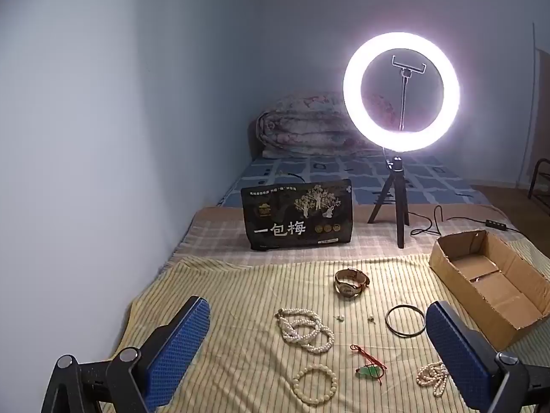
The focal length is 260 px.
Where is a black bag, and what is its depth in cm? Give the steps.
Position in the image: (282, 215)
Edge pixels: (244, 219), (352, 210)
Span in the image = √((352 − 244)² + (219 − 210)²) = 108 px
Real span ≈ 23.6 cm
Depth = focal length × real span ÷ span in the image = 260 × 23.6 ÷ 108 = 56.8 cm
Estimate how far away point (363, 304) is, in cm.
43.6
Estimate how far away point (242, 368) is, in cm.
32.4
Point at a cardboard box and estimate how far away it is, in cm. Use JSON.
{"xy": [501, 290], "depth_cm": 42.2}
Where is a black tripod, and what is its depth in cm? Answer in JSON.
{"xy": [395, 165], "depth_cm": 56.3}
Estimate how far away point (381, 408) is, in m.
0.268
